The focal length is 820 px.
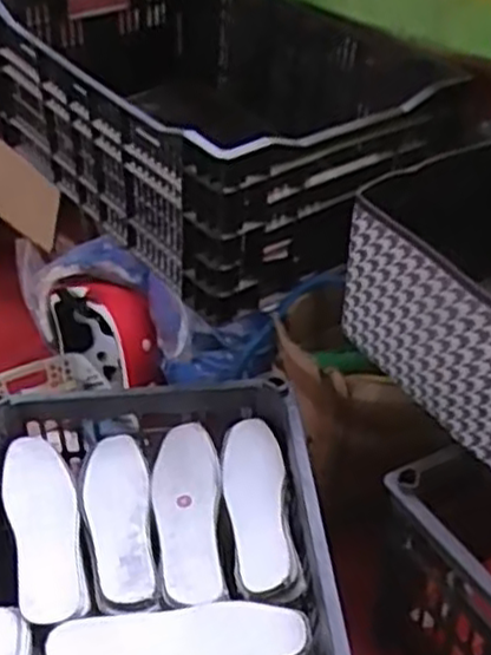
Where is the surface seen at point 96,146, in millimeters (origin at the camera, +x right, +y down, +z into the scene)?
(-191, -230, 1069)

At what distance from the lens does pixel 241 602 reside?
0.742m

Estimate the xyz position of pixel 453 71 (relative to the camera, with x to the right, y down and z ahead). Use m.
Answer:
(0.256, -0.313, 1.030)

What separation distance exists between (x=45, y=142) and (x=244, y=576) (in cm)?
78.4

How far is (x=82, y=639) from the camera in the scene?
0.716 m

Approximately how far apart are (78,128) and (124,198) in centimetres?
10.5

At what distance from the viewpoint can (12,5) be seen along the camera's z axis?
1.255 meters

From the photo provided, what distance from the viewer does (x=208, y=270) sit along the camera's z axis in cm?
96.1

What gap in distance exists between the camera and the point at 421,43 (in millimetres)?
1145

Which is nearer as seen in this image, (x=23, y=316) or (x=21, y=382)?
(x=21, y=382)

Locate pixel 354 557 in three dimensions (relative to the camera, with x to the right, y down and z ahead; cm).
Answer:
(13.3, 28.0, 98.0)

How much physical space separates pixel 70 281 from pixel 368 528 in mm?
599

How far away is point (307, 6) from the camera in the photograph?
1.258 metres

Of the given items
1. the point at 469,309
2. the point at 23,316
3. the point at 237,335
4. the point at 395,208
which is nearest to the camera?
the point at 469,309

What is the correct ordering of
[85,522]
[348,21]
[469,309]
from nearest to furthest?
[469,309], [85,522], [348,21]

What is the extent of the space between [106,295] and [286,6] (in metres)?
0.501

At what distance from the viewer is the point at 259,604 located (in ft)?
2.408

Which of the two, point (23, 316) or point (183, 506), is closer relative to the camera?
point (183, 506)

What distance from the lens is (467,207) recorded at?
965 millimetres

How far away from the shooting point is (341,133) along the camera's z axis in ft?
3.120

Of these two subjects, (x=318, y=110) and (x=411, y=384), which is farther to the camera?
(x=318, y=110)

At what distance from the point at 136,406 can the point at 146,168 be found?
0.291 metres

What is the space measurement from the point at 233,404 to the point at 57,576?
270 mm
